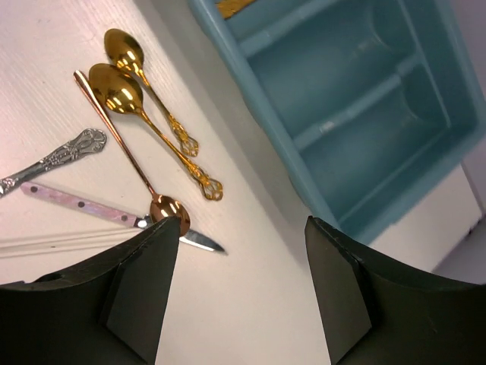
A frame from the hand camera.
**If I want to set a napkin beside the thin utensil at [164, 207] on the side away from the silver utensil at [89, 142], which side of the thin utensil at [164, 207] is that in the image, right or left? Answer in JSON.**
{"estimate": "right"}

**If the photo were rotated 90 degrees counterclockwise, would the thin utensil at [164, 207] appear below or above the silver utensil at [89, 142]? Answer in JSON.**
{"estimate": "above"}

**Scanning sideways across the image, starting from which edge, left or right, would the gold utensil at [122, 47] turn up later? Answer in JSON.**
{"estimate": "right"}

